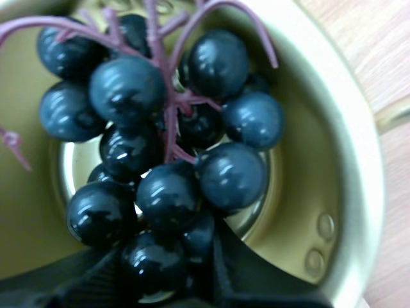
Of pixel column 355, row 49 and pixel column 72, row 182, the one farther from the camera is pixel column 72, row 182.
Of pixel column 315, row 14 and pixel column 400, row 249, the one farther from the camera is pixel column 400, row 249.
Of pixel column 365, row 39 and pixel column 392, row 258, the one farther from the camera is pixel column 392, row 258.
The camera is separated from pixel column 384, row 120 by 13.5 centimeters.
